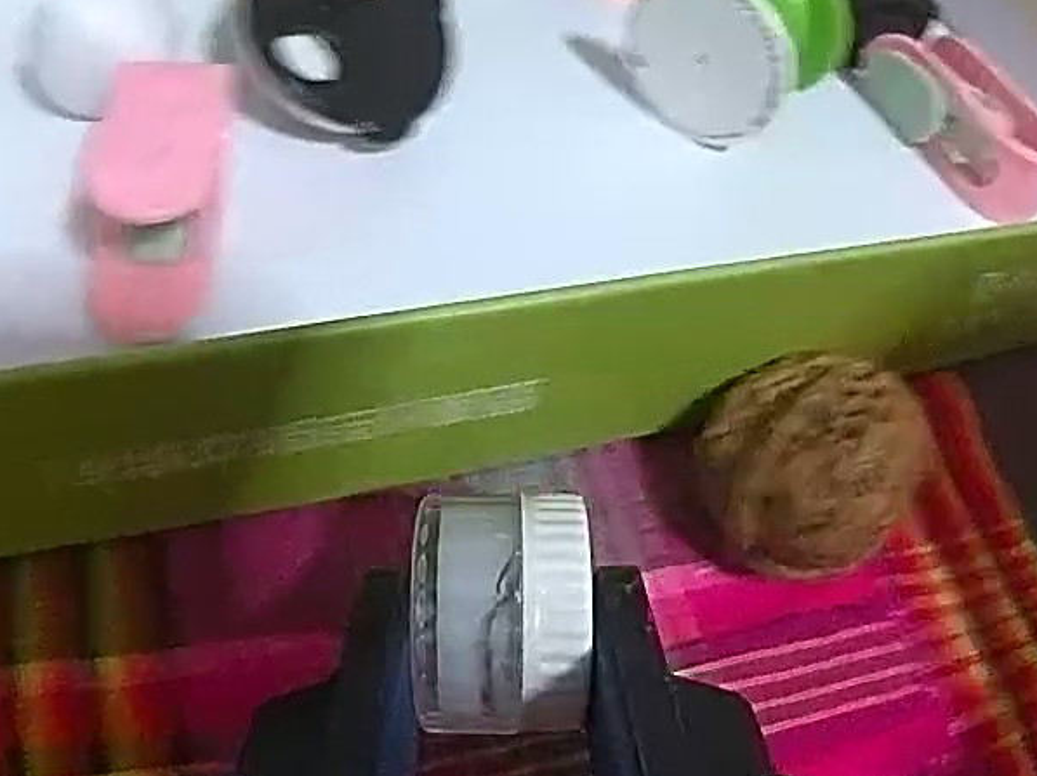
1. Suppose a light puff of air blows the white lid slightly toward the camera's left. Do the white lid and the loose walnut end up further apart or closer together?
further apart
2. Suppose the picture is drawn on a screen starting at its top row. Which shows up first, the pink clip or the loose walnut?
the pink clip
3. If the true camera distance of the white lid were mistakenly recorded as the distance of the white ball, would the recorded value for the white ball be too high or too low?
too low
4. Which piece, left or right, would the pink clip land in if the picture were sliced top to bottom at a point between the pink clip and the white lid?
left
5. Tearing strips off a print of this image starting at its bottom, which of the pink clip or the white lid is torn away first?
the white lid
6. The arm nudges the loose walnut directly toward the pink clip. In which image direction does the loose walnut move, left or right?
left
